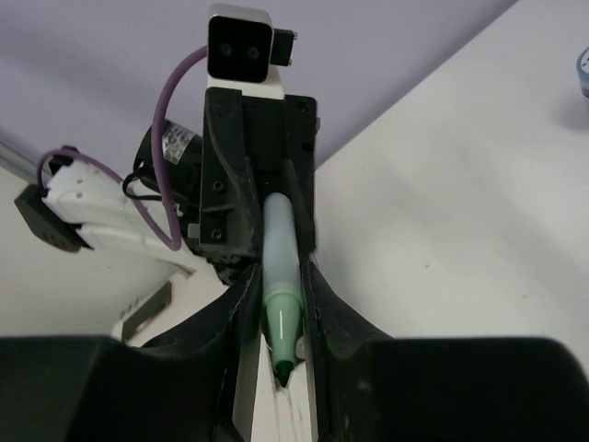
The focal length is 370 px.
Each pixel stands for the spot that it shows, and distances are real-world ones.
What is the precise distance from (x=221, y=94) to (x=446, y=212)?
1.048 ft

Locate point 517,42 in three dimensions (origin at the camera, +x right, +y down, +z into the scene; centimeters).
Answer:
(32.4, -26.5, 52.5)

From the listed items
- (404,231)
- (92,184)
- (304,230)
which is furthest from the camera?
(404,231)

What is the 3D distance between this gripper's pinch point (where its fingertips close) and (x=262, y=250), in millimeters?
14

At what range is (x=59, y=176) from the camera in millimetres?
417

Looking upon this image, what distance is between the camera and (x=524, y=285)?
1.085 ft

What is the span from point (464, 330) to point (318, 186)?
0.38m

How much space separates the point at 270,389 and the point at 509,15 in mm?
672

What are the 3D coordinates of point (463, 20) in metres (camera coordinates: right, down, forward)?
(0.284, -0.345, 0.611)

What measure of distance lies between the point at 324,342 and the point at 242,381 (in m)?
0.02

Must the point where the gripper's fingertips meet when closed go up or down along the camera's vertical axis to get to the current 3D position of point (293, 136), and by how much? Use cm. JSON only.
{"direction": "up", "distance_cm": 7.3}

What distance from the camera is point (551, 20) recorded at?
504mm

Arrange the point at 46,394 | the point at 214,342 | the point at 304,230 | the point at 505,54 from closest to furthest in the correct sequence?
the point at 46,394 < the point at 214,342 < the point at 304,230 < the point at 505,54

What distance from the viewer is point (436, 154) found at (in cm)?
50.5

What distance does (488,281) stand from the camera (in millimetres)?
355

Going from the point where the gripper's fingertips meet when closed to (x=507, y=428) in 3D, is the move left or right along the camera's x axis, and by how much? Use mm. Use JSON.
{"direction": "right", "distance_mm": 22}

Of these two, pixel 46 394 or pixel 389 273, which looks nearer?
pixel 46 394

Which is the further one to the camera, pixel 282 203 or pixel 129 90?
pixel 129 90

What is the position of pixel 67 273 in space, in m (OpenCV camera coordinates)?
(-0.520, 0.114, 0.820)

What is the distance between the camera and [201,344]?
2.75 inches

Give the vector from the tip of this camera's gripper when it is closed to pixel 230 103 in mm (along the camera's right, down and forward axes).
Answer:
(-35, -93, 72)

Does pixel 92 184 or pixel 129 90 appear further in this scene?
pixel 129 90

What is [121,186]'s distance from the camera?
37.2 cm

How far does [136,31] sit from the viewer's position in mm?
536

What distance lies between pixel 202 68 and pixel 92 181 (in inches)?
11.04

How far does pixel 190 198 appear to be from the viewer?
0.31 m

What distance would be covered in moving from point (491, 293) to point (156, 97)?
1.828 feet
